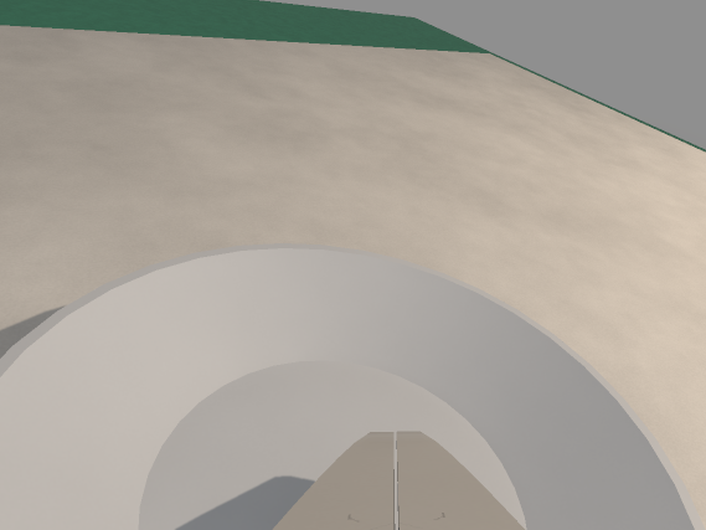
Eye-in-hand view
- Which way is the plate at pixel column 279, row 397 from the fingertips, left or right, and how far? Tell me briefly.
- Approximately 1.3 inches to the left.
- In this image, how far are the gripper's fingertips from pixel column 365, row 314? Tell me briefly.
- 2.3 inches from the fingertips.
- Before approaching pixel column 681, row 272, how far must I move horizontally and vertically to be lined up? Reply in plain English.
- 6.0 inches to the right and 1.4 inches up in the gripper frame.
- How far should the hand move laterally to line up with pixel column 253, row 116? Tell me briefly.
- Roughly 3.3 inches to the left.
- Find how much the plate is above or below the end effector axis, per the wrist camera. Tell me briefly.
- Roughly 0.2 inches up.
